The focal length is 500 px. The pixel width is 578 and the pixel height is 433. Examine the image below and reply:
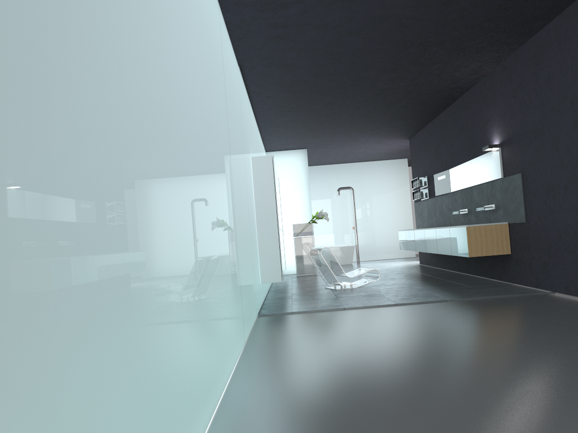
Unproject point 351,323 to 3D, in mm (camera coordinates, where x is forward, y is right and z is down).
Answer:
(6276, 782, 1205)

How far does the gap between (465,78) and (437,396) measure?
7.38 m

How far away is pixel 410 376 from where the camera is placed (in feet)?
12.6

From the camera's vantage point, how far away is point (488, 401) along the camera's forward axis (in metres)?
3.16

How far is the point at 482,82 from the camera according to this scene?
9.33 metres

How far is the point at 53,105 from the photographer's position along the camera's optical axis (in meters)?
1.34

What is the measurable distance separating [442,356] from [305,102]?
6.79 metres

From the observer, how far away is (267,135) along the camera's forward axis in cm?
1282

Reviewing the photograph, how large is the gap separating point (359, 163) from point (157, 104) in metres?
17.0

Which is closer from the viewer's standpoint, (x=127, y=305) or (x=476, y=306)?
(x=127, y=305)

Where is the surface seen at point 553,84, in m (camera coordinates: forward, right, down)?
(6.93, 3.66, -1.98)

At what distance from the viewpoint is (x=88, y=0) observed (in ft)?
5.41

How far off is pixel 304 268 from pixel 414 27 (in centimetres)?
864

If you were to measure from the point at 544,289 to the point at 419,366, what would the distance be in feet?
14.9

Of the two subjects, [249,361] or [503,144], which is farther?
[503,144]

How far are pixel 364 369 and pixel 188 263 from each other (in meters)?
1.98

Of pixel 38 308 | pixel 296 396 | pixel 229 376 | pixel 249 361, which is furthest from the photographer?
pixel 249 361

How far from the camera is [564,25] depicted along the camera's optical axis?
6.56 meters

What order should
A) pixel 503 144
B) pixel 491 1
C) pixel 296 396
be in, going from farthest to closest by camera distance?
pixel 503 144
pixel 491 1
pixel 296 396

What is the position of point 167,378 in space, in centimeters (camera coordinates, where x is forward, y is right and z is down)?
(224, -54, 68)

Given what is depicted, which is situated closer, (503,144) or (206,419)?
(206,419)

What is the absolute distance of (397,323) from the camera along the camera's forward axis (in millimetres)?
5994

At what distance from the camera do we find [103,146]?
1.68 metres
